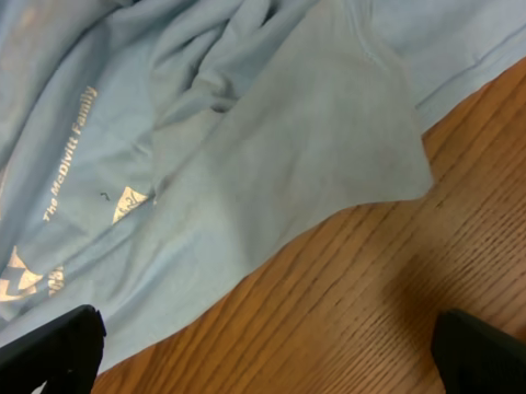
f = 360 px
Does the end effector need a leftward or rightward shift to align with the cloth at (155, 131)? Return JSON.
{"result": "left"}
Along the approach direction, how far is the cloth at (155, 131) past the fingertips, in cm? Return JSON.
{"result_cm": 14.8}
